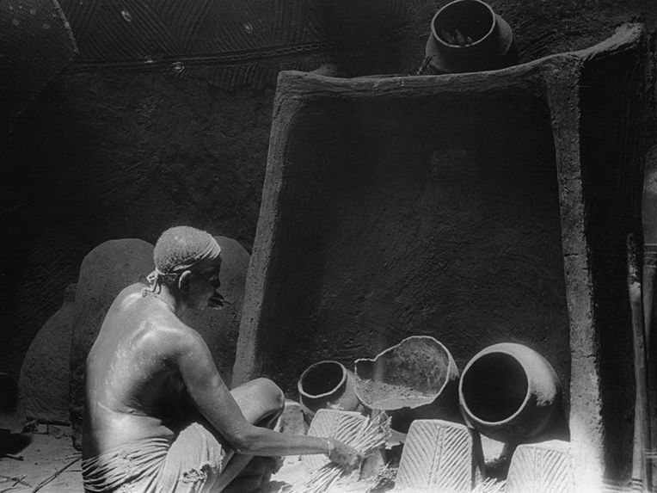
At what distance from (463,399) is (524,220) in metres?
0.84

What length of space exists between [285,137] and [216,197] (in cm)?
92

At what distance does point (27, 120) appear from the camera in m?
3.96

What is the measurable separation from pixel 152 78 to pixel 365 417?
2100 millimetres

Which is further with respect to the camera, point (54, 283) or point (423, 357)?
point (54, 283)

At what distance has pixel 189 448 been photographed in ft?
7.98

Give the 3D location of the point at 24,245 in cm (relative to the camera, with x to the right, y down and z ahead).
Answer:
(-152, 0, 408)

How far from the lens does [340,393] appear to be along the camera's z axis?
329 cm

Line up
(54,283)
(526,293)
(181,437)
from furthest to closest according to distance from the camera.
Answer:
1. (54,283)
2. (526,293)
3. (181,437)

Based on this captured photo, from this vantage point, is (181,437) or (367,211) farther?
(367,211)

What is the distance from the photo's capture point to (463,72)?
320 centimetres

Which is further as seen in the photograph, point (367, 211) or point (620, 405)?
point (367, 211)

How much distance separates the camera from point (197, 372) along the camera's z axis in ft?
7.93

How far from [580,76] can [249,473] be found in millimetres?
1764

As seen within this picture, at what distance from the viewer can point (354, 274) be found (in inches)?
141

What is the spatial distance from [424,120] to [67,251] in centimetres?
203

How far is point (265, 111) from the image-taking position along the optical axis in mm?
4090

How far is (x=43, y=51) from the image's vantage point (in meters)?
3.61

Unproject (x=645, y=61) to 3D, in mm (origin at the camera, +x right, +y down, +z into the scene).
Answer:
(1182, -690, 3036)

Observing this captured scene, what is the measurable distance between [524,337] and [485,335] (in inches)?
6.7

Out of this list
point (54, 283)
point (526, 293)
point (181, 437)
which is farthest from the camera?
point (54, 283)

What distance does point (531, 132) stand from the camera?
315cm

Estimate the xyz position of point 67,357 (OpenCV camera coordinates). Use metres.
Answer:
(-1.23, 0.52, 3.85)
